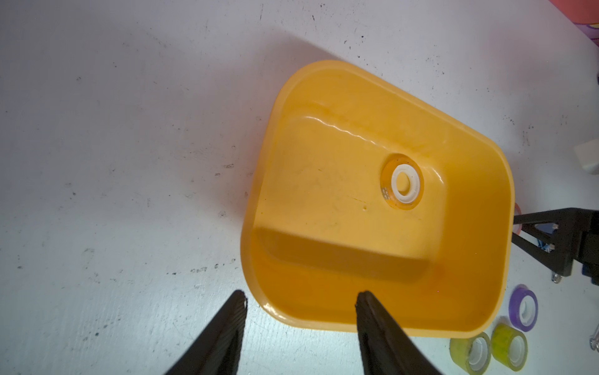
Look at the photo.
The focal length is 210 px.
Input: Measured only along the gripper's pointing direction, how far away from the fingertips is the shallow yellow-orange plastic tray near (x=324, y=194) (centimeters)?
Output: Approximately 11.8cm
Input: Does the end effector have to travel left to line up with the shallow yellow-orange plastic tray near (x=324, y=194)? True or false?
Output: False
